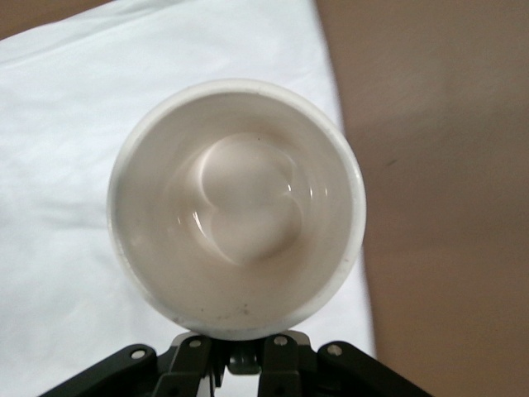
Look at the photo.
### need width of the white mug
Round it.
A grasp on the white mug requires a jaw opening of about 9 cm.

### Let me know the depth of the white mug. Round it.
The white mug sits 18 cm from the camera.

